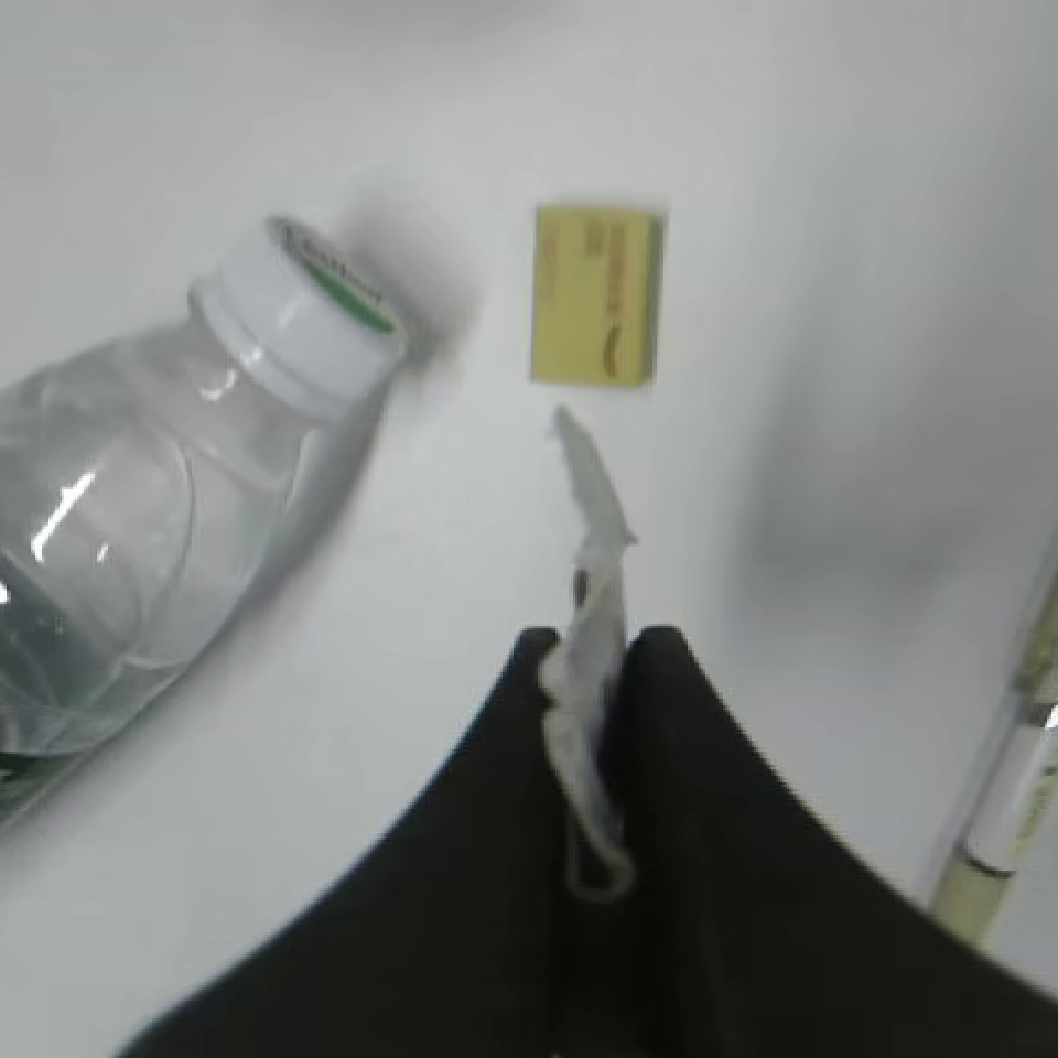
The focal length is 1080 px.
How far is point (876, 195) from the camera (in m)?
0.20
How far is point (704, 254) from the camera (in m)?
0.20
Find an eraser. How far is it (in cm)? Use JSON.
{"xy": [598, 254], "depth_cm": 19.2}
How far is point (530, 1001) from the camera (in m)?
0.06
